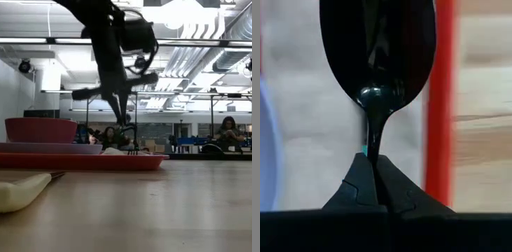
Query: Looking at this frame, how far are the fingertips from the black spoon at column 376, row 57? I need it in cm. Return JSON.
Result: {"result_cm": 5.1}
